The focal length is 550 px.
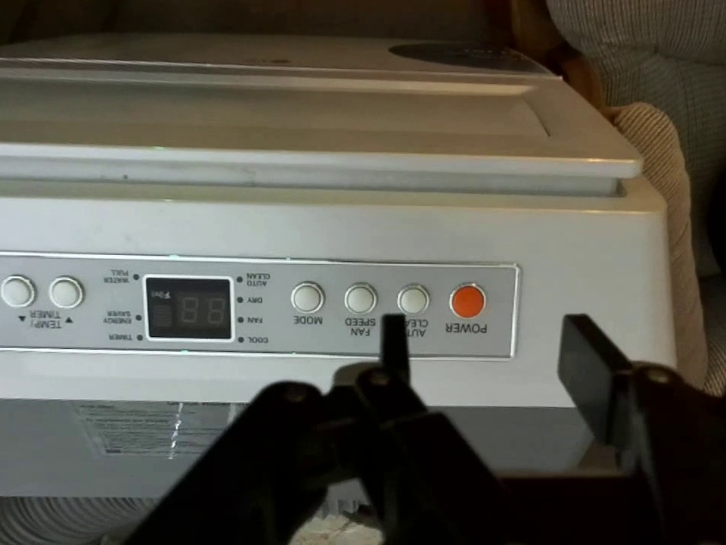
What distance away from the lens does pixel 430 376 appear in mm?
276

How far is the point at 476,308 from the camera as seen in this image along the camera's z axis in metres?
0.269

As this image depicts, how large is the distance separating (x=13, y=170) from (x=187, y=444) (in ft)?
0.575

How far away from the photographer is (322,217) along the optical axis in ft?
0.861

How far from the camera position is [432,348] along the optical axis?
0.274 metres

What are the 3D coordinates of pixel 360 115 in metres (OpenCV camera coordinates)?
(-0.001, -0.088, 0.313)

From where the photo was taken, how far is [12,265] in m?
0.270

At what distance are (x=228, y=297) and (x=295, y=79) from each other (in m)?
0.175

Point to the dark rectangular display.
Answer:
(190, 307)

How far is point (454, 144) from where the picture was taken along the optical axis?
0.906ft

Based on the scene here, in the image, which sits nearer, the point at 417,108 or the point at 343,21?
the point at 417,108

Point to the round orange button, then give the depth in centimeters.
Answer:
(467,300), 26.8 centimeters

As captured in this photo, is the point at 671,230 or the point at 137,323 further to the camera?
the point at 671,230

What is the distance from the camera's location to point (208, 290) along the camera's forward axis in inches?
10.63

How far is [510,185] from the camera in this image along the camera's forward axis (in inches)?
10.55

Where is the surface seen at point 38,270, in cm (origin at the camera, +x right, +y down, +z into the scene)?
(-15.3, -0.1, 27.0)

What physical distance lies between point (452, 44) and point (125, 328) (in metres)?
0.432

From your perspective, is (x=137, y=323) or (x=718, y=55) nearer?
(x=137, y=323)

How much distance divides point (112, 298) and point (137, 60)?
8.75 inches

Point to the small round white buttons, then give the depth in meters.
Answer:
(308, 298), 0.269 meters
